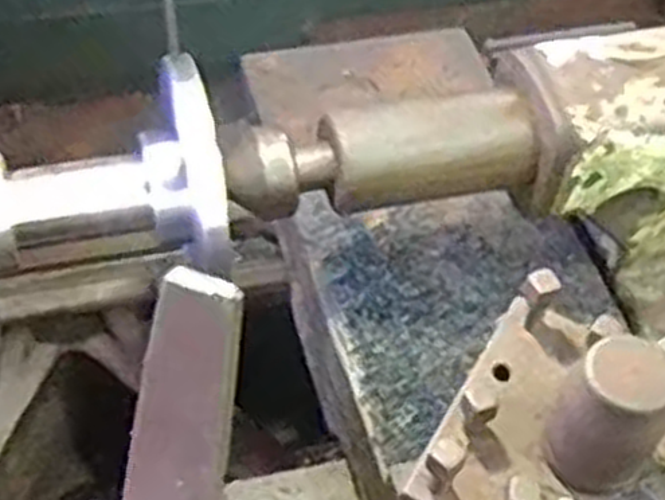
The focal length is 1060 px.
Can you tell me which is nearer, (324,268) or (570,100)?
(570,100)

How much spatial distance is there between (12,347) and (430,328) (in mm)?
387

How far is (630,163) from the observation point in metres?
0.71

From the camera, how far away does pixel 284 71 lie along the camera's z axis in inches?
37.93

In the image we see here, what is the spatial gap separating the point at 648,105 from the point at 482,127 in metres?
0.11

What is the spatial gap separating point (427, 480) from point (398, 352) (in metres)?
0.27

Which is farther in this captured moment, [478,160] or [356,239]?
[356,239]

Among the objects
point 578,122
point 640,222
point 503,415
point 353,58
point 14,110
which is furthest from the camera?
point 14,110

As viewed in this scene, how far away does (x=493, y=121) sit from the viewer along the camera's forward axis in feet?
2.32

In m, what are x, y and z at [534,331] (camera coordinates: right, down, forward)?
(0.107, 0.043, 0.565)

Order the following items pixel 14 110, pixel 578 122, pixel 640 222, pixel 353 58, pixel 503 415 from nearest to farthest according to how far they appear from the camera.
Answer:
pixel 503 415 < pixel 578 122 < pixel 640 222 < pixel 353 58 < pixel 14 110

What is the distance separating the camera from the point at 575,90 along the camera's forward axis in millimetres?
691

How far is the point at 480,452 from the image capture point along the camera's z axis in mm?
516

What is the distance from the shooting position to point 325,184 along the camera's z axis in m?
0.69

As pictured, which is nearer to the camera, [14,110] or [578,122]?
[578,122]

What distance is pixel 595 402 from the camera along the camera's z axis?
0.46m

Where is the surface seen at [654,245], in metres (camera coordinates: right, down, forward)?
(0.249, -0.003, 0.825)

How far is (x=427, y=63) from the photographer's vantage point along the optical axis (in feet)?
3.28

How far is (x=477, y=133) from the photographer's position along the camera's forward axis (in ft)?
2.32

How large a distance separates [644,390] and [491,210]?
1.413ft

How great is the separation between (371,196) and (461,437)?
221mm

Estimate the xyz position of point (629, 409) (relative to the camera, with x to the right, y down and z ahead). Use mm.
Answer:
(127, 68, 455)

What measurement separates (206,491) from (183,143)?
1.341ft
